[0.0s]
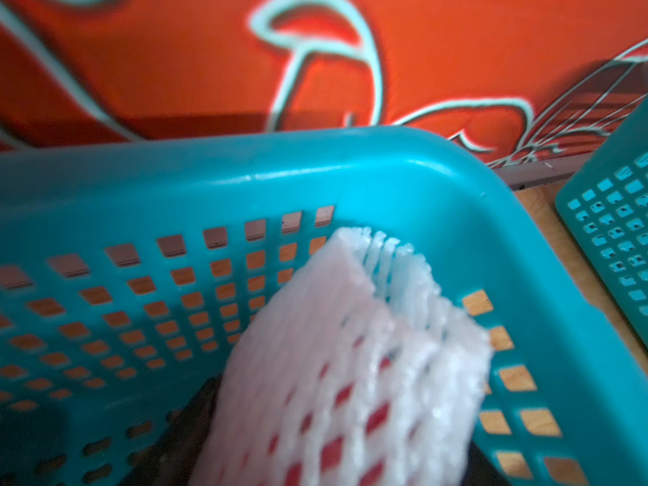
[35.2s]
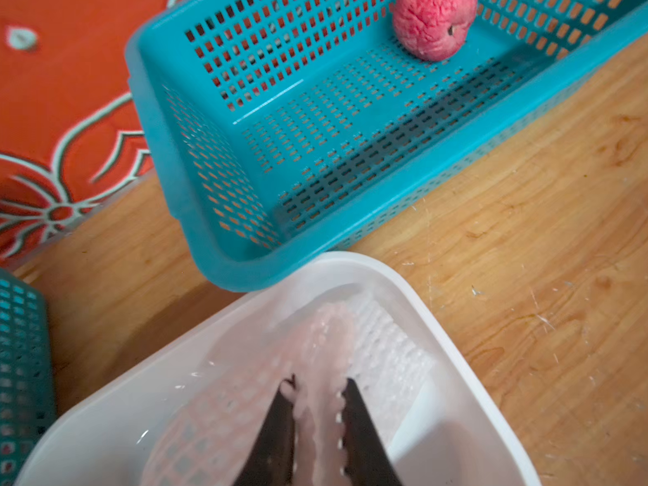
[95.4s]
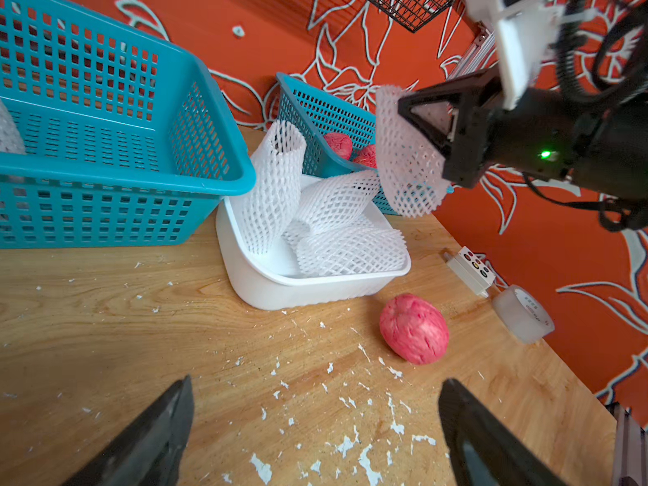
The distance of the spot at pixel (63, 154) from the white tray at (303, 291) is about 28.2 centimetres.
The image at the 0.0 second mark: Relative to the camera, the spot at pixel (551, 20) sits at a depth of 15.5 centimetres.
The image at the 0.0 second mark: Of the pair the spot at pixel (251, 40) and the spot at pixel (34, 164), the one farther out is the spot at pixel (251, 40).
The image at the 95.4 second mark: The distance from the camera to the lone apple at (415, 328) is 30.0 centimetres.
